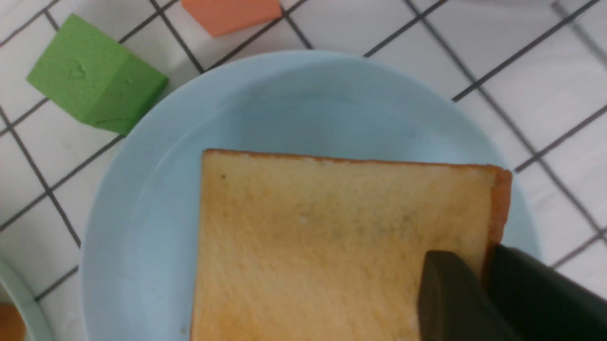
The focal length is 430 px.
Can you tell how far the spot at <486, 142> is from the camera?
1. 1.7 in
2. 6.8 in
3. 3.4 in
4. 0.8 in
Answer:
2. 6.8 in
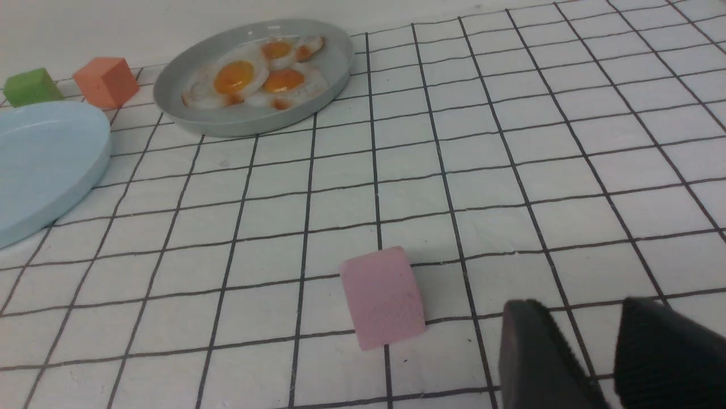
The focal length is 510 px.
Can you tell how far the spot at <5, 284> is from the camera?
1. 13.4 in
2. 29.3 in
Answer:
1. 13.4 in
